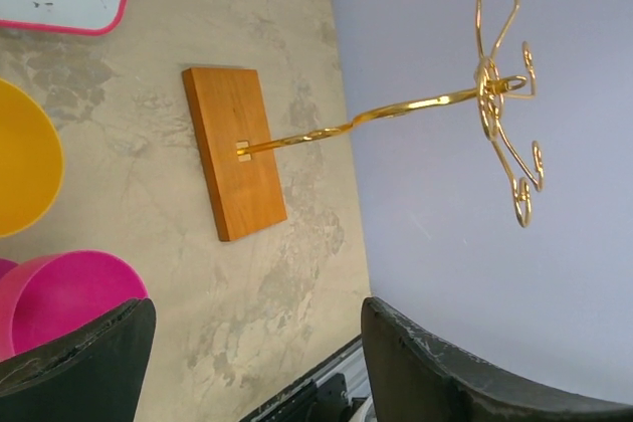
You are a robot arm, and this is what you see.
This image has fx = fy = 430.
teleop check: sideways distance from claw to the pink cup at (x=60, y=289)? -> 151mm to the left.
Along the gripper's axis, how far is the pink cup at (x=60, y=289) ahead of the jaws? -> 99mm.
